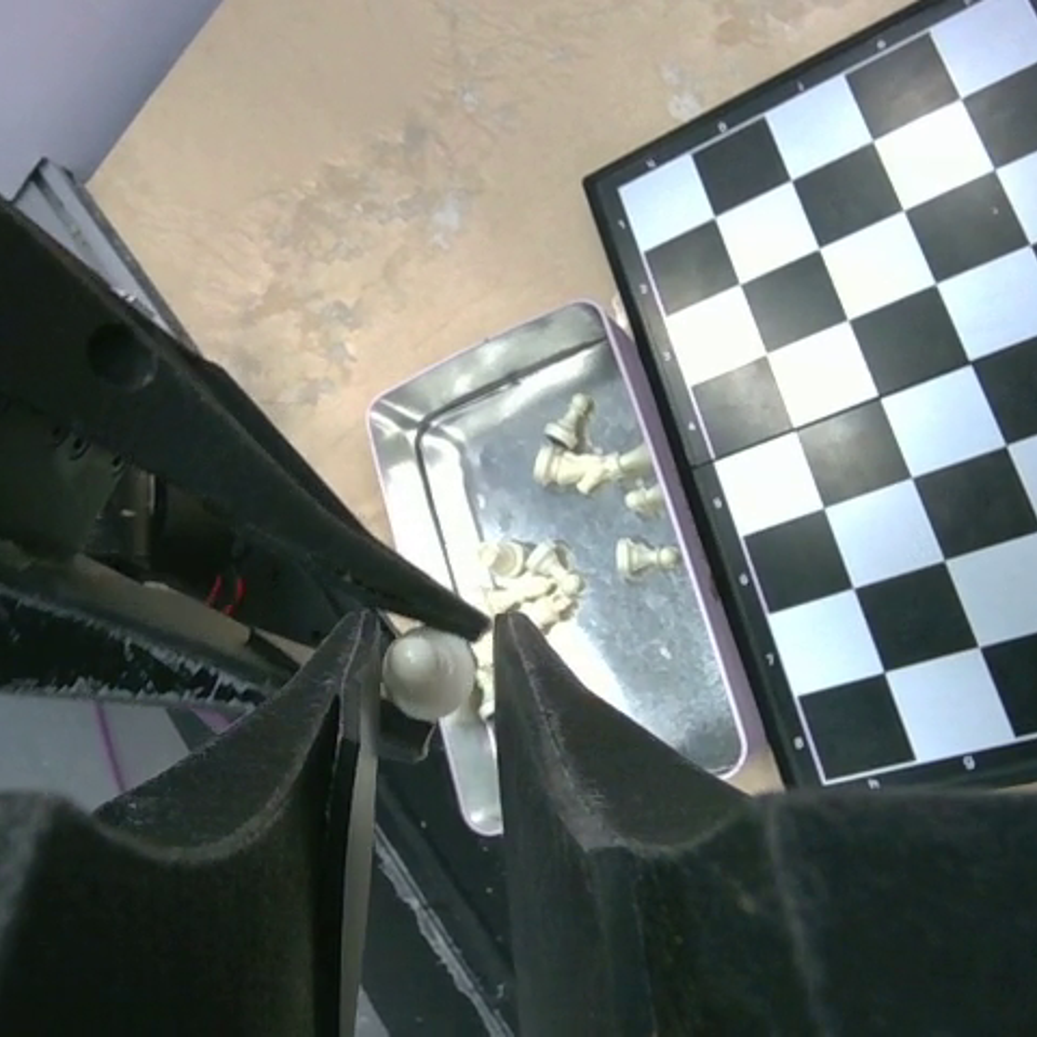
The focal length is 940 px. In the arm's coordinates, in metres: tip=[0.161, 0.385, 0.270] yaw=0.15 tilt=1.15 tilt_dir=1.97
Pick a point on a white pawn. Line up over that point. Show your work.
White pawn: at (424, 670)
Where the gripper would land: (441, 630)
Error right in the image ≈ -0.002 m
Error up in the image ≈ -0.007 m
Image right, in the arm's axes = (cos(yaw), sin(yaw)) = (cos(0.15), sin(0.15)) = (0.989, 0.149)
Image up, in the arm's axes = (-sin(yaw), cos(yaw)) = (-0.149, 0.989)
Move = error right × image right + error up × image up = -0.002 × (0.989, 0.149) + (-0.007) × (-0.149, 0.989) = (-0.001, -0.007) m
Goal = tip + move = (0.161, 0.385) + (-0.001, -0.007) = (0.160, 0.378) m
Length of the move = √((-0.001)² + (-0.007)²) = 0.007 m
Lined up before moving (within 0.02 m)? 0.007 < 0.02, so yes
